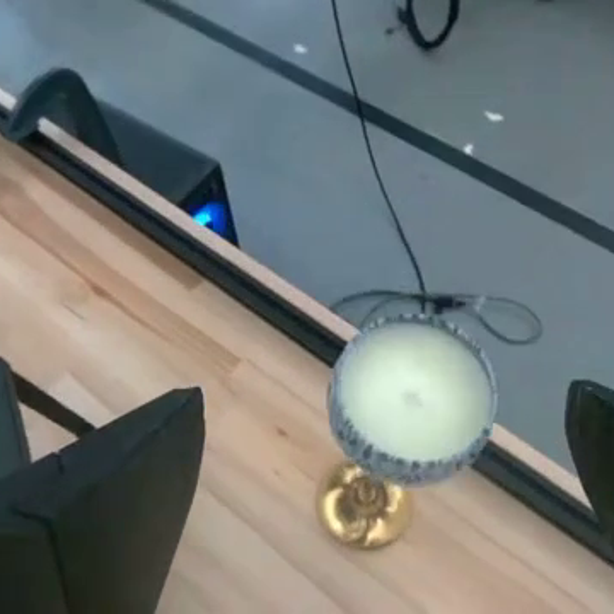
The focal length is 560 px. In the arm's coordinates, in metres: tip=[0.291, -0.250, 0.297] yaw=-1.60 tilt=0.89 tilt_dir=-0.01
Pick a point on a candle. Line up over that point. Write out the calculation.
Candle: pixel (417, 386)
Spot straight below the gripper: (358, 567)
Gap right in the image ~ 0.018 m
Gap up in the image ~ 0.040 m
Image right, in the arm's axes = (cos(yaw), sin(yaw)) = (cos(-1.60), sin(-1.60)) = (-0.029, -1.000)
Image up, in the arm's axes = (-sin(yaw), cos(yaw)) = (1.000, -0.029)
Move = gap right * image right + gap up * image up = 0.018 * (-0.029, -1.000) + 0.040 * (1.000, -0.029) = (0.039, -0.019) m
Goal = tip + move = (0.291, -0.250) + (0.039, -0.019) = (0.330, -0.269) m
Distance to move = sqrt(0.039**2 + (-0.019)**2) = 0.043 m
Lined up to begin with (within 0.02 m)? 0.043 >= 0.02, so no
